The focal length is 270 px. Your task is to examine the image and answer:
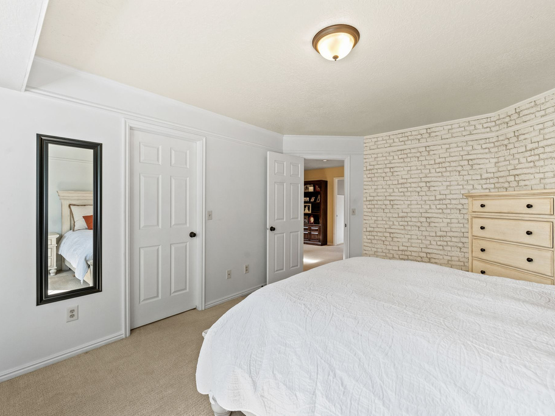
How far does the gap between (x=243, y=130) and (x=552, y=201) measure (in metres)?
3.18

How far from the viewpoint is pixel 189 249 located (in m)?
3.20

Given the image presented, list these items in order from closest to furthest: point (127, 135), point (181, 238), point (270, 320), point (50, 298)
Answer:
point (270, 320)
point (50, 298)
point (127, 135)
point (181, 238)

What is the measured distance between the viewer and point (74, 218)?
226 centimetres

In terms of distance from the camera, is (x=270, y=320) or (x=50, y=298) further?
(x=50, y=298)

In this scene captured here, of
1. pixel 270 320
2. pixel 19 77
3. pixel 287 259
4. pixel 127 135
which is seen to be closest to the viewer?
pixel 270 320

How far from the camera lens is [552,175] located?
2694mm

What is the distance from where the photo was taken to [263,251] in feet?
13.2

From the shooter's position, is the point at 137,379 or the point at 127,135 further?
the point at 127,135

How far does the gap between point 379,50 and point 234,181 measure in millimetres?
2226

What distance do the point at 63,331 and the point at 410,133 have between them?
15.1 ft

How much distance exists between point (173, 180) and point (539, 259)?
134 inches

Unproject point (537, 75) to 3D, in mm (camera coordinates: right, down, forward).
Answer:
(2282, -1168, 2361)

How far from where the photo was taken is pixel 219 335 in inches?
58.4

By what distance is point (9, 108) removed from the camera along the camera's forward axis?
197 cm

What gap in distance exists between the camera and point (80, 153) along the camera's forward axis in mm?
2286

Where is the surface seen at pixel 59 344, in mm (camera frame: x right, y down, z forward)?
(-1752, 1096, 2198)

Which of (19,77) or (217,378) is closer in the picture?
(217,378)

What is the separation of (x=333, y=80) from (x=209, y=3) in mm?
1278

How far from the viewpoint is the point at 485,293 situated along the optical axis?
4.68 ft

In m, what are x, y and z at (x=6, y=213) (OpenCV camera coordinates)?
(-1.93, 0.04, 1.96)

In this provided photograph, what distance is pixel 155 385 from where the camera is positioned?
190cm

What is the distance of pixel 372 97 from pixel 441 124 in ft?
5.17
